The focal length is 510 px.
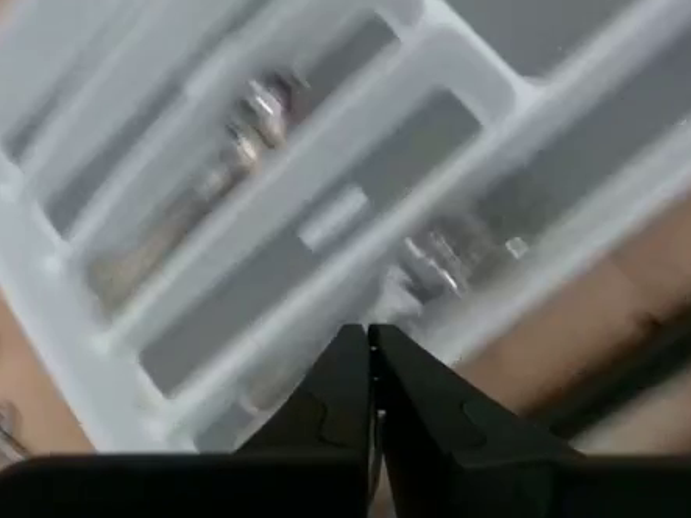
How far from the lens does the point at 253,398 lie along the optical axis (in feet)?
0.870

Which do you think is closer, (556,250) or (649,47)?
(556,250)

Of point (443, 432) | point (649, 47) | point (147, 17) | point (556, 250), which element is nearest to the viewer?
point (443, 432)

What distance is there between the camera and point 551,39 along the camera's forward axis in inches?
10.07

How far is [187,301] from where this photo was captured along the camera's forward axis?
28.3 cm

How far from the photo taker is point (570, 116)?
0.820 ft

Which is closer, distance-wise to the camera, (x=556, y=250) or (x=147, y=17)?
(x=556, y=250)

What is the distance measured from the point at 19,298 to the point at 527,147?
0.901 feet

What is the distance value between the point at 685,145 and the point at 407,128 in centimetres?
12.6

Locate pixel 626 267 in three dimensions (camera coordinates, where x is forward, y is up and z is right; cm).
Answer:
(24.5, -0.4, 13.1)

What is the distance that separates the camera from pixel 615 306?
245 mm

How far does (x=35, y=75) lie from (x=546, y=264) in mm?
319

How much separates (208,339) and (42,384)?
4.74 inches

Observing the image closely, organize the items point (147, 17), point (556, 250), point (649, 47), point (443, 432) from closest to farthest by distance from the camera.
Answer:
point (443, 432)
point (556, 250)
point (649, 47)
point (147, 17)

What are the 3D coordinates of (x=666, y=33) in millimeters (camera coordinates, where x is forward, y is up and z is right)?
(242, 104, 148)

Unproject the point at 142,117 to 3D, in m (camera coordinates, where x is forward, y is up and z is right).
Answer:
(0.301, 0.087, -0.125)

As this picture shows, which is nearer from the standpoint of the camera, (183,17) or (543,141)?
(543,141)

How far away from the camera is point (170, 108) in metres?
0.297

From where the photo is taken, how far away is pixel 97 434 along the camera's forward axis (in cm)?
24.3

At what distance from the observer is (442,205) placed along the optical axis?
9.21 inches

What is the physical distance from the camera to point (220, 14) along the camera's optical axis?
0.959 feet

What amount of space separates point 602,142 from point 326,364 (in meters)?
0.219

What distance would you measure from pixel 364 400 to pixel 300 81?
215mm
